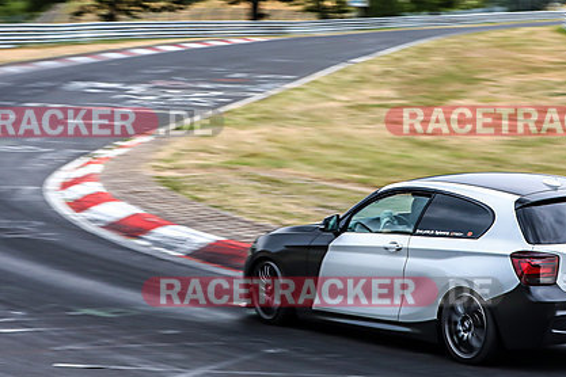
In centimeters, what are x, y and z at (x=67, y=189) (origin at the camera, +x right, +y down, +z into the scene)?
(-310, 1, 1803)

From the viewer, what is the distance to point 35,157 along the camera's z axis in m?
21.0

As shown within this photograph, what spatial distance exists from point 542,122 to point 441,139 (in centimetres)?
305

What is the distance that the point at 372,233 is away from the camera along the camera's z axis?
10.3 metres

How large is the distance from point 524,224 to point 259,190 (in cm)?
868

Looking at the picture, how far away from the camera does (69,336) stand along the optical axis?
33.7 ft

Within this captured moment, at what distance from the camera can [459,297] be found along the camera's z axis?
9.52m

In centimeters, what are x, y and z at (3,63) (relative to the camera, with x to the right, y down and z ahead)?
(-801, -360, 3591)

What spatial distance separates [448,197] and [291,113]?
1659cm

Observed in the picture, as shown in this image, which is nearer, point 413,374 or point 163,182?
point 413,374

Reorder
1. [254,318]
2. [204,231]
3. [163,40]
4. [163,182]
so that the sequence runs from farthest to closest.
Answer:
1. [163,40]
2. [163,182]
3. [204,231]
4. [254,318]

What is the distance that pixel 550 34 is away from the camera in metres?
49.3

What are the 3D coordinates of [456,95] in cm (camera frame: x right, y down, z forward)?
(417, -223, 2987)

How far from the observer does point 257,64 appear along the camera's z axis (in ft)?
119

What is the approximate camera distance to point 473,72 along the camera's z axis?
34894 mm

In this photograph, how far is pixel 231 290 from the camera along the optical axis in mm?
12259

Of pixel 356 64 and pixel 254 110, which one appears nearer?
pixel 254 110

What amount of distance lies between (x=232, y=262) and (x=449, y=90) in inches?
724

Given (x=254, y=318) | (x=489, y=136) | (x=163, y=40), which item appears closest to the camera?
(x=254, y=318)

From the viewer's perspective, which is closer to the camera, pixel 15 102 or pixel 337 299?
pixel 337 299

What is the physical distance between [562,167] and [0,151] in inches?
373

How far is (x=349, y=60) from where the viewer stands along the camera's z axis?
37.2 meters

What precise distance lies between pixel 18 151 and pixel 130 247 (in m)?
8.10
